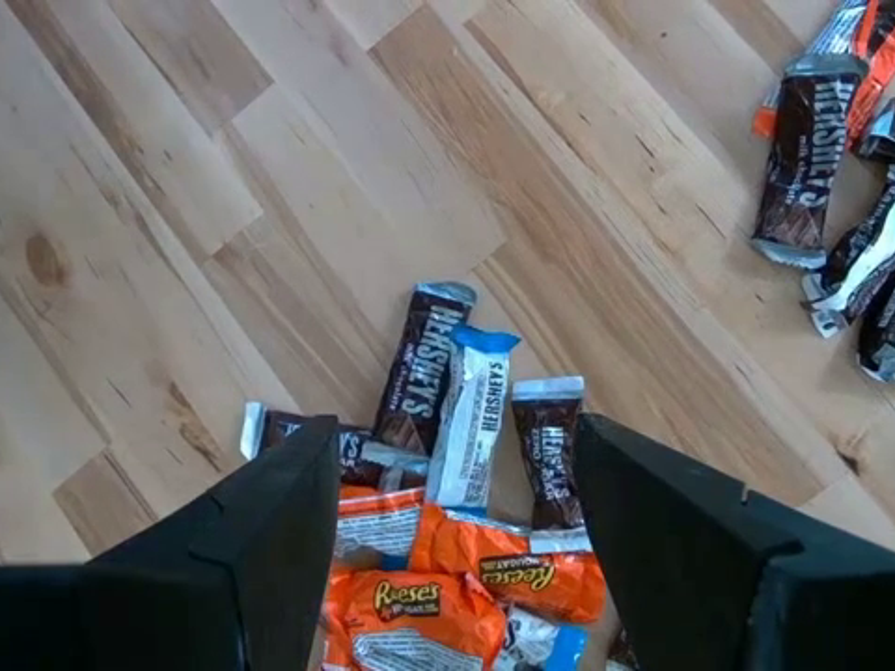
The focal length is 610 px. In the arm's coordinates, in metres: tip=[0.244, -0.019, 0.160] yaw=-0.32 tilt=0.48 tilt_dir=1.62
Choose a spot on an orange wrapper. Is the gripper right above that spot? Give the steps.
Orange wrapper: pixel (549, 580)
Spot straight below the gripper: (500, 411)
Offset right in the image: about 0.020 m
Offset up in the image: about -0.072 m
Image right, in the arm's axes = (cos(yaw), sin(yaw)) = (cos(-0.32), sin(-0.32)) = (0.949, -0.315)
Image up, in the arm's axes = (-sin(yaw), cos(yaw)) = (0.315, 0.949)
Move = offset right * image right + offset up * image up = 0.020 * (0.949, -0.315) + (-0.072) * (0.315, 0.949) = (-0.004, -0.075) m
New position = tip + move = (0.244, -0.019) + (-0.004, -0.075) = (0.240, -0.094) m
Length of the move = sqrt((-0.004)^2 + (-0.075)^2) = 0.075 m
Lined up (within 0.02 m)? 0.075 >= 0.02, so no
